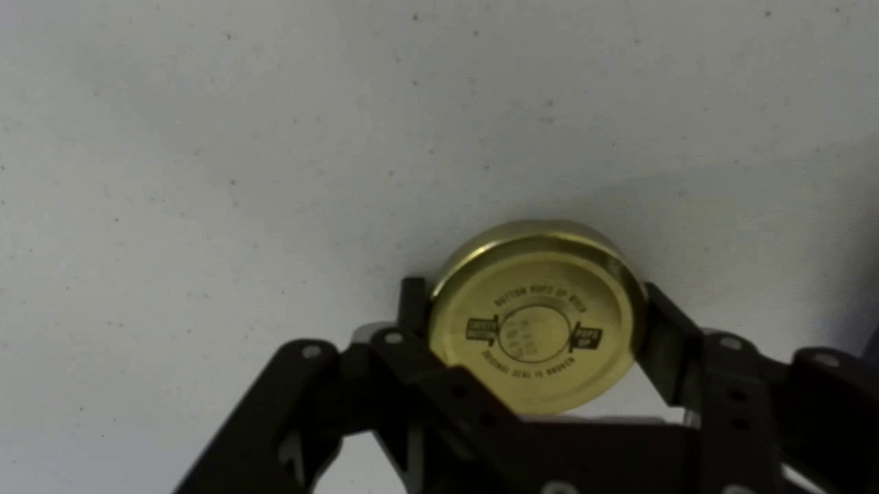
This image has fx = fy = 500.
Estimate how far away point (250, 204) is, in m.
0.151
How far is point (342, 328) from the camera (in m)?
0.167
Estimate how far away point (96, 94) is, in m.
0.139
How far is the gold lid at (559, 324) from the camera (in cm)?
15.4
